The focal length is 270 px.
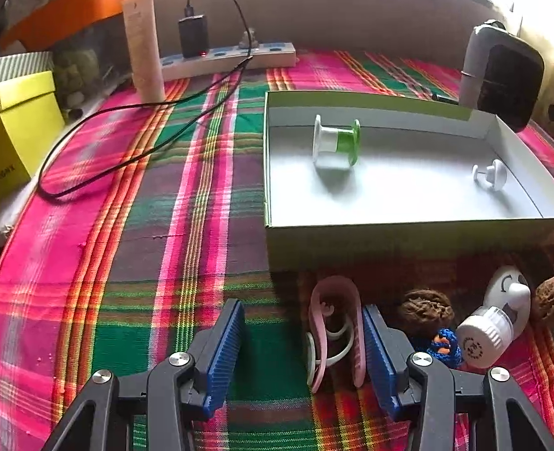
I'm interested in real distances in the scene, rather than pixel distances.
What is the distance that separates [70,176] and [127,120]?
0.326ft

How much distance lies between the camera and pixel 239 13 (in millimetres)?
434

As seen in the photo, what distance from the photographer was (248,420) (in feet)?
0.308

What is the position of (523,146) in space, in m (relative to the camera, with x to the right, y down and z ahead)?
(0.228, -0.078, 0.171)

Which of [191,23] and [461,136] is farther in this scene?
[191,23]

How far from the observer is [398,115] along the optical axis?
21.7 cm

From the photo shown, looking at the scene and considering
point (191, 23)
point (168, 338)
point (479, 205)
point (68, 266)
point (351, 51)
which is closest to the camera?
point (168, 338)

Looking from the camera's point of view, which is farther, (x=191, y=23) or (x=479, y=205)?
(x=191, y=23)

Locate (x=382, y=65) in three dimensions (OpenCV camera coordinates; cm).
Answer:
(17.4, -27.9, 39.1)

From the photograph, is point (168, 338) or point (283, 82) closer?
point (168, 338)

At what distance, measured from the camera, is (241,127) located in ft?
0.765

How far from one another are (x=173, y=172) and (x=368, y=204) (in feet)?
0.474

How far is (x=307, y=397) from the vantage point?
0.327 ft

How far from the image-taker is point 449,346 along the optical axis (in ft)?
0.285

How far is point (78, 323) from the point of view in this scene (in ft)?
0.397

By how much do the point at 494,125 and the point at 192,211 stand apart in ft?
0.987

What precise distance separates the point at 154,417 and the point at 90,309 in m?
0.108

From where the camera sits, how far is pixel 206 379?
7.0cm

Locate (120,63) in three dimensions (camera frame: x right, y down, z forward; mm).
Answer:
(-324, -329, 420)

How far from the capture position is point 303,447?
0.278ft

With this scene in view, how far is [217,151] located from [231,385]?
6.60 inches

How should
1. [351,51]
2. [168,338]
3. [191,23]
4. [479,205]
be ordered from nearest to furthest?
[168,338]
[479,205]
[191,23]
[351,51]

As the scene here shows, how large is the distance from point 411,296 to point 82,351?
0.170 m
